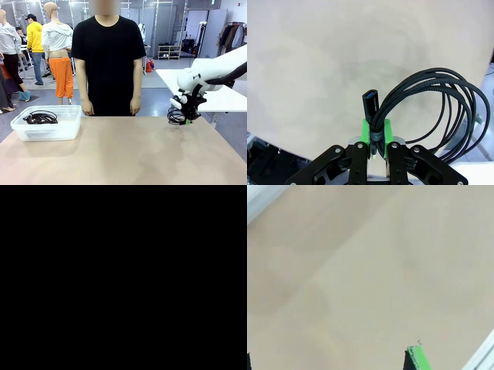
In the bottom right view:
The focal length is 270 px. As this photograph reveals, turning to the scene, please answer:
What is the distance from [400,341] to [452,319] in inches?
3.05

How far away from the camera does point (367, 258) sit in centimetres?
34.9

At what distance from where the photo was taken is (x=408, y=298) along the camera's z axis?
1.150 ft

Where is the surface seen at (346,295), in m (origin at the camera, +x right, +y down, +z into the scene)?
(-0.029, 0.022, 0.339)

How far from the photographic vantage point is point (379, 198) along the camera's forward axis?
362 millimetres

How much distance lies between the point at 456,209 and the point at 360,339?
0.748 feet

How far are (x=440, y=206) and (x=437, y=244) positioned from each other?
0.057 metres

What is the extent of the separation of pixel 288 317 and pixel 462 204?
29.3 cm

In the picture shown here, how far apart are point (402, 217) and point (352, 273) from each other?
10.4cm

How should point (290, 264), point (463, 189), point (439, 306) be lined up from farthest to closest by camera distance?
point (463, 189), point (439, 306), point (290, 264)

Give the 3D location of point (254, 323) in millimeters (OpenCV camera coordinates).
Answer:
(-145, 58, 316)

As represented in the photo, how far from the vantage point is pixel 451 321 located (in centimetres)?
35.6

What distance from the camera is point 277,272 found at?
32.9 centimetres

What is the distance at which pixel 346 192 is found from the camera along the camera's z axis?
356 mm

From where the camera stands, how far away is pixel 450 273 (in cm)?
36.4

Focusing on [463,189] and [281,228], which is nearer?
[281,228]

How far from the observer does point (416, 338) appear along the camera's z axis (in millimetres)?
346

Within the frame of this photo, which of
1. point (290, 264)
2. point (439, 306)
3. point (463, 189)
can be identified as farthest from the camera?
point (463, 189)

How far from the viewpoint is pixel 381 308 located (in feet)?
1.127

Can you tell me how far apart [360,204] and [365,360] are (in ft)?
0.669

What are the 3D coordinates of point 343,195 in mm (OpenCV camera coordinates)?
(-35, -110, 355)

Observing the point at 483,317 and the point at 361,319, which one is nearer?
the point at 361,319
